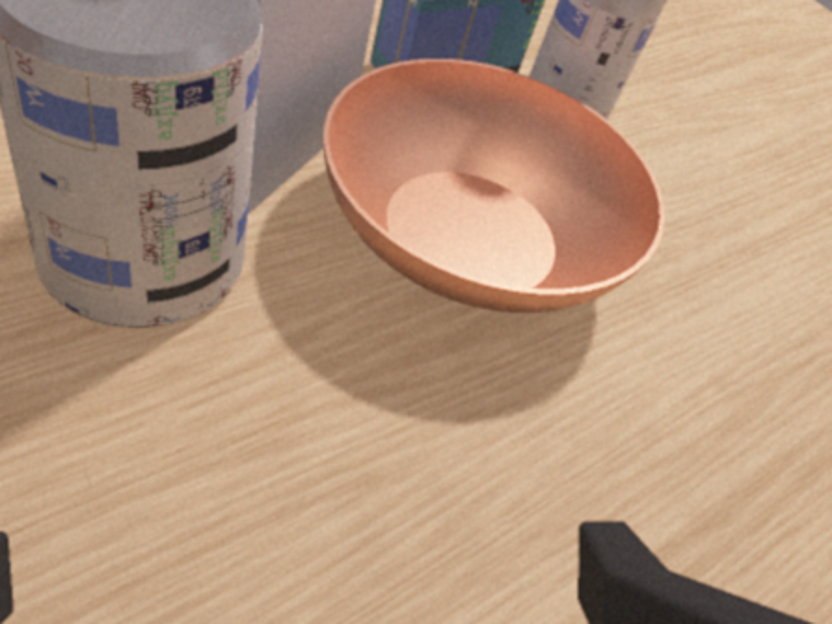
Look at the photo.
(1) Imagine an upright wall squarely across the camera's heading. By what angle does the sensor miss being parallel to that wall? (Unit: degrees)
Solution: 48 degrees.
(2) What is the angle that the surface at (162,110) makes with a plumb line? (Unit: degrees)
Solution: 0 degrees.
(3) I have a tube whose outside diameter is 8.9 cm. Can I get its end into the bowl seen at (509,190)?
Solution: Yes.
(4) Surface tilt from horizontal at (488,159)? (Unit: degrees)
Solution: 37 degrees.
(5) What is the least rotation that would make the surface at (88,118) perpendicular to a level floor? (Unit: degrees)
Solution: 0 degrees.
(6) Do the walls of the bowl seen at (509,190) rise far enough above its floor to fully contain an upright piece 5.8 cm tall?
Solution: No.
